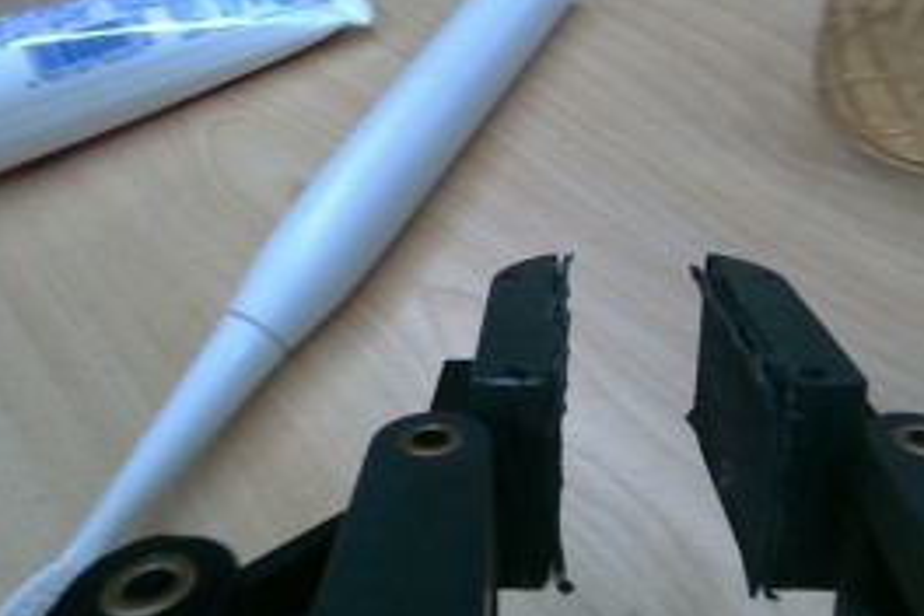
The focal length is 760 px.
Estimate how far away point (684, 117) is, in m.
0.216
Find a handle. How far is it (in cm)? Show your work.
Pixel: (404, 155)
Opposite edges: (377, 105), (448, 163)
Span in the image = √((448 − 377)² + (163 − 105)²) = 92 px
Real span ≈ 2.3 cm
Depth = focal length × real span ÷ span in the image = 760 × 2.3 ÷ 92 = 19.0 cm
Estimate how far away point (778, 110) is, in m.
0.214
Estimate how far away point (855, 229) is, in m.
0.189
